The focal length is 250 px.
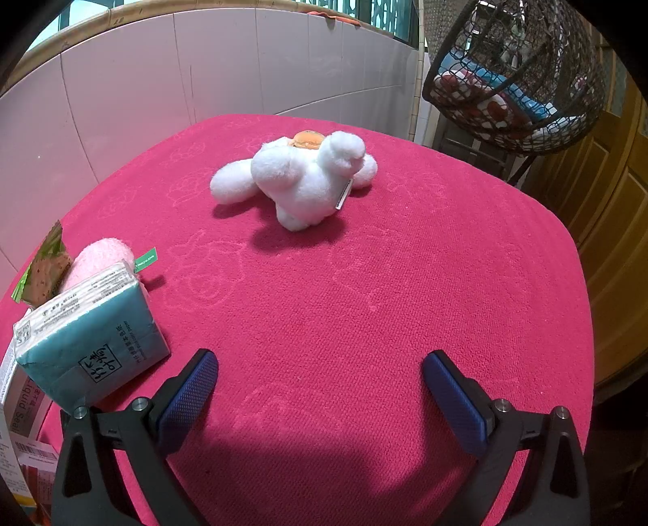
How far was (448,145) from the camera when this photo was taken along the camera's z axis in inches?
56.50

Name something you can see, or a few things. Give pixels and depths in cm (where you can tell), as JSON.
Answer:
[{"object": "white plush toy", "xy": [300, 178], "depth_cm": 12.8}, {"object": "wire basket", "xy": [523, 77]}, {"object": "teal tissue pack", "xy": [85, 344]}, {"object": "pink plush", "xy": [101, 259]}, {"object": "snack packet", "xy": [44, 267]}]

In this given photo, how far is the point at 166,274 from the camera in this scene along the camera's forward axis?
0.146 m

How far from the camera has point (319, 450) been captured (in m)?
0.090

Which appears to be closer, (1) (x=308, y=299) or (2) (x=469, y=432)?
(2) (x=469, y=432)

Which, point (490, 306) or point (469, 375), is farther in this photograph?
point (490, 306)

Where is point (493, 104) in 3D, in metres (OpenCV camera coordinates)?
(0.552, -0.559, 0.493)

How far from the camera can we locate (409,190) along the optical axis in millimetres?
201

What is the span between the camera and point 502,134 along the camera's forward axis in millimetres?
581

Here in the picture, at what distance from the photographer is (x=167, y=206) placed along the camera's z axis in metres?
0.193

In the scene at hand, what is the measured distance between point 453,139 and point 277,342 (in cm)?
190.2

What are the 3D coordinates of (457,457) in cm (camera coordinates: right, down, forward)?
(6.6, 8.5, 8.3)

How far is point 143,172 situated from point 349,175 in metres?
0.286

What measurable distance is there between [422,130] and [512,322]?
1.876 metres

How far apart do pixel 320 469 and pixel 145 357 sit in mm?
99

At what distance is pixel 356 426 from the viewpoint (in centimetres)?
9.6

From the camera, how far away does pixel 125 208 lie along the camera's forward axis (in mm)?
197

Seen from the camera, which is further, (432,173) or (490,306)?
(432,173)
